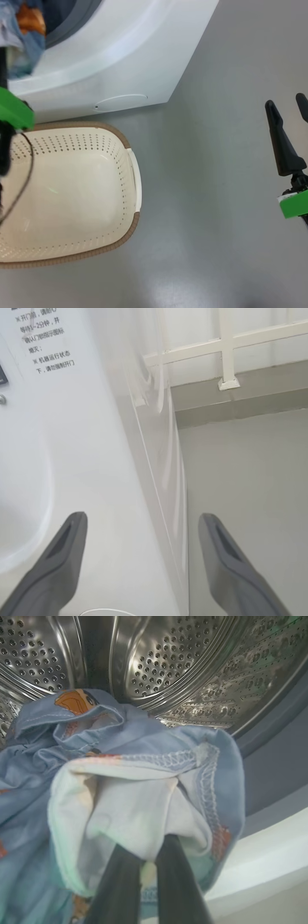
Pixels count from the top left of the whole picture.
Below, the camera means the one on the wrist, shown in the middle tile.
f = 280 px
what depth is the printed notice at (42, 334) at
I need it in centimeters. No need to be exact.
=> 19 cm
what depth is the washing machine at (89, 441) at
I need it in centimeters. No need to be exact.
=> 23 cm
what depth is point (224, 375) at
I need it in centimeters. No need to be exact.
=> 110 cm
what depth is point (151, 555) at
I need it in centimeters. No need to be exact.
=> 31 cm
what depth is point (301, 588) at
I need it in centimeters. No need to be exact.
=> 48 cm
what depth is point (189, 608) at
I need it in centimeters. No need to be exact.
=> 48 cm
